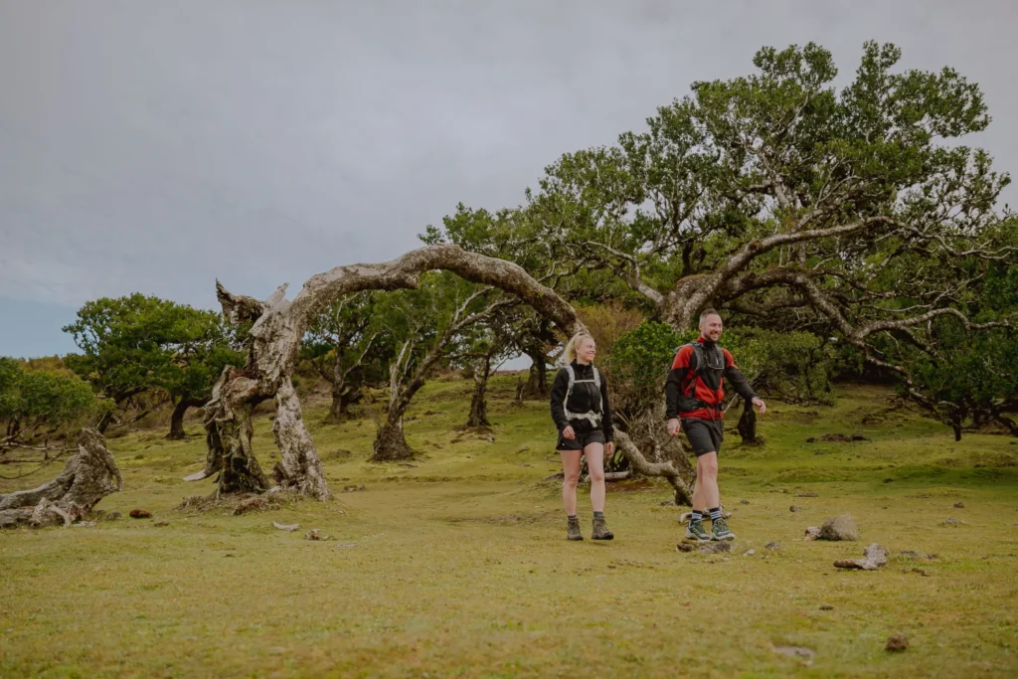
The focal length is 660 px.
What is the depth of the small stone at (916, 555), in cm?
603.5
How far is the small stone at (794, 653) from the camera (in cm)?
326.8
